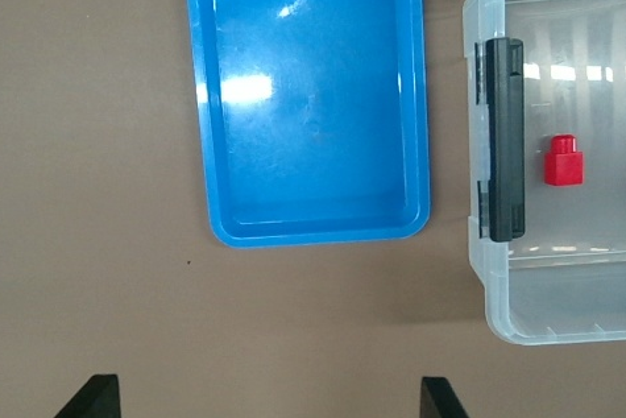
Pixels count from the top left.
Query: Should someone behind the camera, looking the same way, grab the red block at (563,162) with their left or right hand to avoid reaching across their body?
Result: right
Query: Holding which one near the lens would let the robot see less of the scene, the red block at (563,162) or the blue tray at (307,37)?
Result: the blue tray
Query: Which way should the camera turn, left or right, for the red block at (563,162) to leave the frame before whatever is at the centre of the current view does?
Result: left
